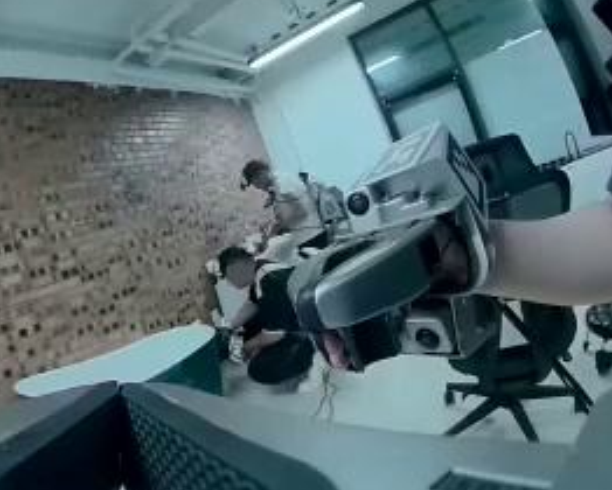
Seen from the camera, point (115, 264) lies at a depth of 79.9in.
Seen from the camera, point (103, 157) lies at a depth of 82.0in.
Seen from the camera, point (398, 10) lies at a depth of 146.8in.
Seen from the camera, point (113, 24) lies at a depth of 80.9in.
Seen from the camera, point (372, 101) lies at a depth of 151.9in.
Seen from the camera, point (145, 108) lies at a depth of 101.0in.
